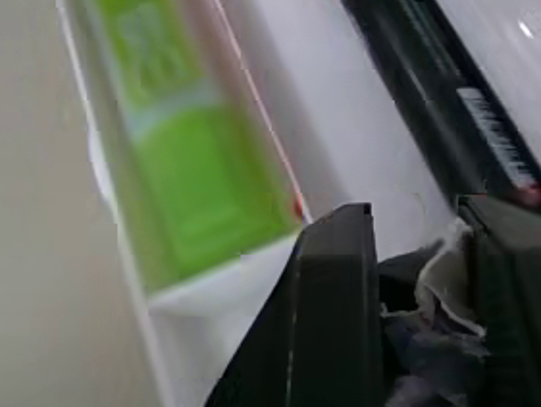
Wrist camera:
point <339, 353>-point <110, 317> closer to camera: point <339, 353>
point <499, 72>-point <266, 27> closer to camera: point <499, 72>
point <449, 371>-point <104, 195> closer to camera: point <449, 371>
point <35, 286> depth (centimeters): 19.3
estimated 3D distance, point <35, 286> to point <499, 72> (centimeters): 12.2
